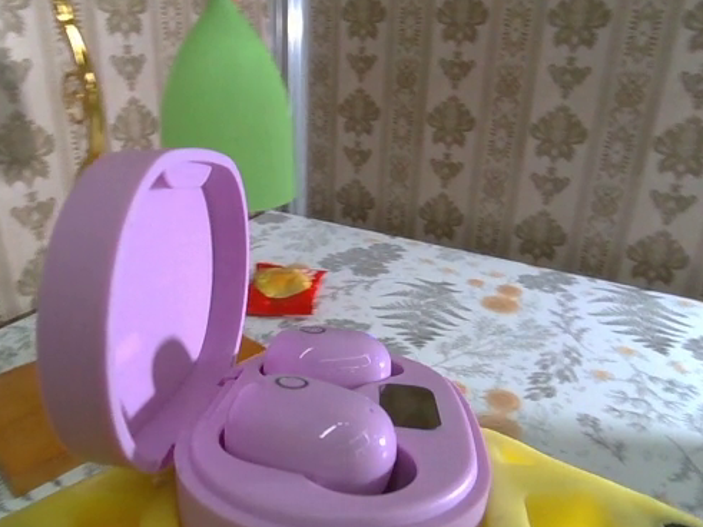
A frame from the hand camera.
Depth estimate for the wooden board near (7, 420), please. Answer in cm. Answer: 37.4 centimeters
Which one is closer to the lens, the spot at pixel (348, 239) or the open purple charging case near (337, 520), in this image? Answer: the open purple charging case near (337, 520)
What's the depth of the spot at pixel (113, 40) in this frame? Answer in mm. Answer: 587 millimeters
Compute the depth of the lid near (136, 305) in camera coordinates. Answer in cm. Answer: 7.4 centimeters
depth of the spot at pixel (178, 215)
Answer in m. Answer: 0.086 meters
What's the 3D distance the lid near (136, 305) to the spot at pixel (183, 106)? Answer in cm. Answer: 25.4 centimeters
